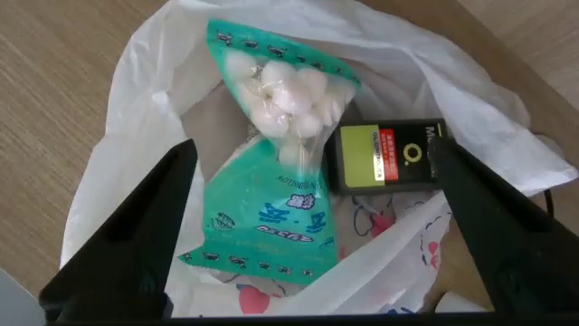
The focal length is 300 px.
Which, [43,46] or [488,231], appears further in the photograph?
[43,46]

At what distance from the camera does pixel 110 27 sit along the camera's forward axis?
0.859ft

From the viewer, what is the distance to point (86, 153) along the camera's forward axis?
0.243m

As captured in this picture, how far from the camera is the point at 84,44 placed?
10.09 inches

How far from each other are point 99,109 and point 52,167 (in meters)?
0.060

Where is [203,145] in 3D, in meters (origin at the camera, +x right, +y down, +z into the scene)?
(-0.071, -0.013, 0.244)

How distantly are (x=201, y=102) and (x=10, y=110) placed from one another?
0.515 ft

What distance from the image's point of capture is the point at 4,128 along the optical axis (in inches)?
9.36

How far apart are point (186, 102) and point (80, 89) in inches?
3.80

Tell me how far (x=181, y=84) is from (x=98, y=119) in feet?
0.277

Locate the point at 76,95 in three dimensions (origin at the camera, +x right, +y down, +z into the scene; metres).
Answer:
(-0.181, -0.056, 0.249)

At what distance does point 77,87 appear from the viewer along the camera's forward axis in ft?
0.820

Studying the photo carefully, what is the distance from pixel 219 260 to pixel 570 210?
13.62 inches

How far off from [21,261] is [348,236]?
258 millimetres

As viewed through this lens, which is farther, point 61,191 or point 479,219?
point 61,191

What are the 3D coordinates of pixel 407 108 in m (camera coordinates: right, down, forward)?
(0.106, -0.048, 0.263)

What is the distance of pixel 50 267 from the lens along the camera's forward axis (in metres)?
0.227

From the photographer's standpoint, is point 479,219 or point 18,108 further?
point 18,108

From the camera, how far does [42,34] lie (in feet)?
0.829

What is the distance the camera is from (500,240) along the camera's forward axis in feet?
0.264

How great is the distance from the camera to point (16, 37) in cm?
24.9
